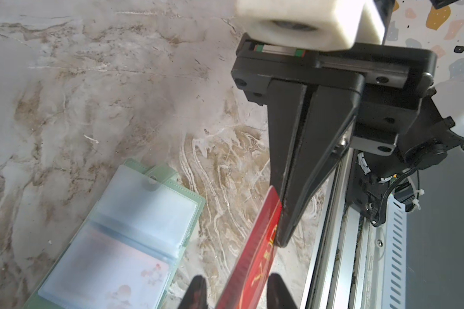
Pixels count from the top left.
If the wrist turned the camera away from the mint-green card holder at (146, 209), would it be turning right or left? right
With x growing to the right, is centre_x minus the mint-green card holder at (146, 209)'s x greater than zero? yes
